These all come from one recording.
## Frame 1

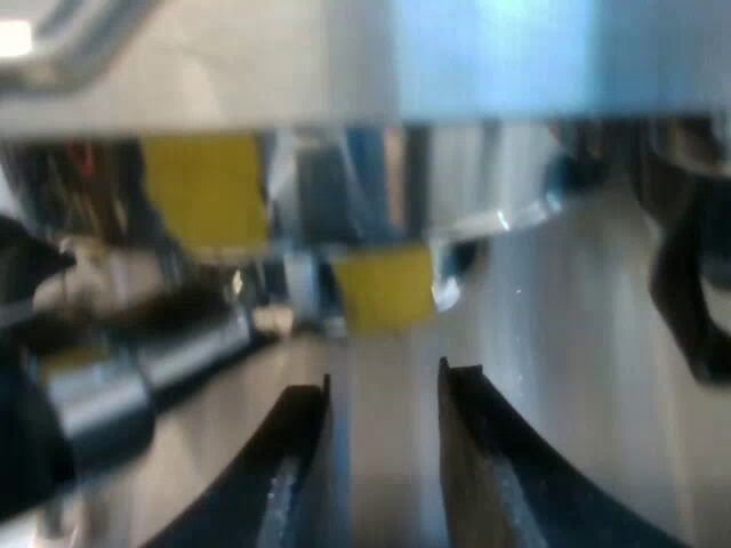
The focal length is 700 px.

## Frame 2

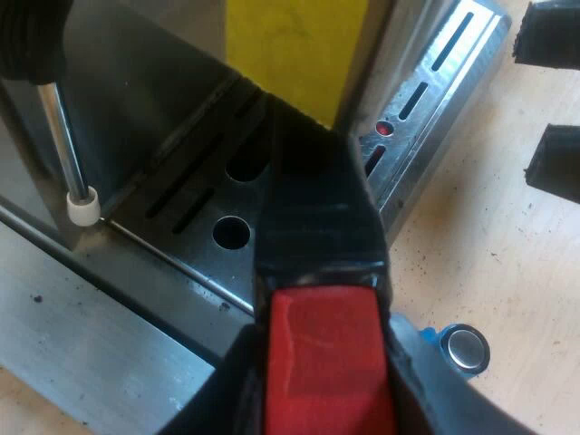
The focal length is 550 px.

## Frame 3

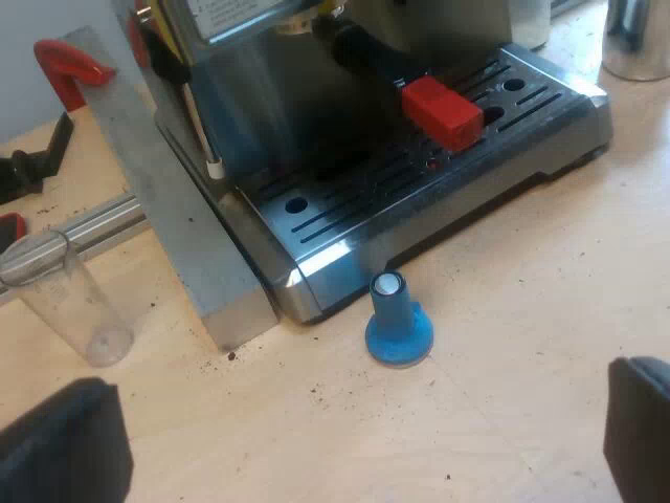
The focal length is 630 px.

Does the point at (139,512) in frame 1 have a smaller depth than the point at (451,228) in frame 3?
yes

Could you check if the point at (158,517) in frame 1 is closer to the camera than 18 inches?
yes

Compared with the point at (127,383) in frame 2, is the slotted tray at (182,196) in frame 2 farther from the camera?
yes

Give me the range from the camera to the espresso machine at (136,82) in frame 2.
9.3 inches

